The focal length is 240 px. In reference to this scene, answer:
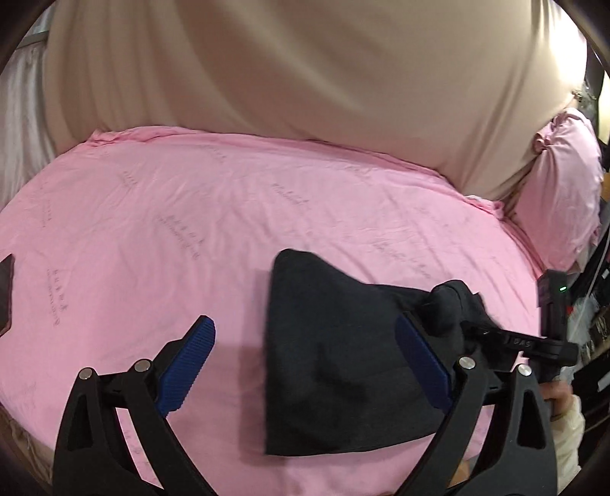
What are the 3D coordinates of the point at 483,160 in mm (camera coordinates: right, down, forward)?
(531, -261, 510)

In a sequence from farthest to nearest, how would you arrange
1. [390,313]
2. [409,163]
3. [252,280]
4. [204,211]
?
[409,163] > [204,211] > [252,280] > [390,313]

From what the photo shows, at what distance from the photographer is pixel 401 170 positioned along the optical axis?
0.594m

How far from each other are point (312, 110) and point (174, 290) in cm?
45.3

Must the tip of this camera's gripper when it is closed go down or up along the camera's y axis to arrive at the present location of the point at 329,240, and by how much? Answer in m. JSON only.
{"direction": "up", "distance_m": 0.046}

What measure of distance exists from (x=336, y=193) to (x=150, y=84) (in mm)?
525

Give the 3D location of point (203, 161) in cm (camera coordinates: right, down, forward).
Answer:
(-21.7, -18.6, 44.6)

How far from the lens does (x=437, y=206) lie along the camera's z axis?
1.714 ft

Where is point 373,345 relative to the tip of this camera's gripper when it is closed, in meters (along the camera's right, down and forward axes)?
(0.064, 0.055, 0.068)

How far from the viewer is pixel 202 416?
0.146m

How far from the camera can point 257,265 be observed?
0.282m

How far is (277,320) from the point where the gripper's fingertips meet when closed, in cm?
8.4

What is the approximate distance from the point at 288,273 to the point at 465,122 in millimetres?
600

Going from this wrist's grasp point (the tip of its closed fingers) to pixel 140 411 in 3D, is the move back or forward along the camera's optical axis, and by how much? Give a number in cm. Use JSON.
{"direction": "back", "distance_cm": 8.9}

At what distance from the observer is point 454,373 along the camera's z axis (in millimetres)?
60

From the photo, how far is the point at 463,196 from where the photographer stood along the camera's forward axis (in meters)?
0.602

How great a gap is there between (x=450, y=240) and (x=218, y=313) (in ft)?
1.509

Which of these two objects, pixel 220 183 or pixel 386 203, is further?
pixel 386 203

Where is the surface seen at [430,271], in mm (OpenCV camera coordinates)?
(208, 38, 348)

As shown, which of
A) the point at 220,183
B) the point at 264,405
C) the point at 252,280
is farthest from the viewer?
the point at 220,183

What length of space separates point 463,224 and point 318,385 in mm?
547

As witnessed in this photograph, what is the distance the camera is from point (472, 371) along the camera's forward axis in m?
0.056

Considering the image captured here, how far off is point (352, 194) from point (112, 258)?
43.9 cm

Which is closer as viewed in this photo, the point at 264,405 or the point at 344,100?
the point at 264,405

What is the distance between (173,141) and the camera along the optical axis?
49.0 cm

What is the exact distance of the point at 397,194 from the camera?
509 millimetres

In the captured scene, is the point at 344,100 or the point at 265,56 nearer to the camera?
the point at 265,56
